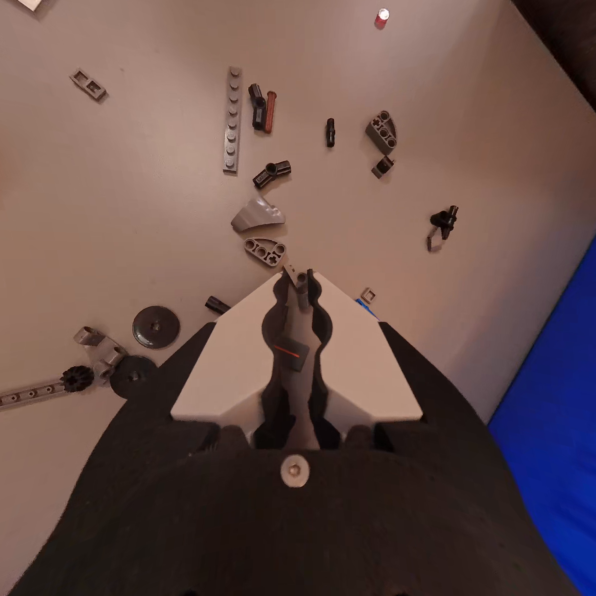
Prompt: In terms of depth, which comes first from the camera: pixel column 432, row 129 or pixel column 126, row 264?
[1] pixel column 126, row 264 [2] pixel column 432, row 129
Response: [1] pixel column 126, row 264

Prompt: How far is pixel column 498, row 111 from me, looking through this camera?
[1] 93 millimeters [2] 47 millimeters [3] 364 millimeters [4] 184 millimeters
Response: [4] 184 millimeters

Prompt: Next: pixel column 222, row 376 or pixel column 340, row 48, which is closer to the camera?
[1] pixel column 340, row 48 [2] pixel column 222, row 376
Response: [2] pixel column 222, row 376

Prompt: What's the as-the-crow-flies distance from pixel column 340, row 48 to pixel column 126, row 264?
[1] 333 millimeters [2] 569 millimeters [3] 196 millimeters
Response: [3] 196 millimeters

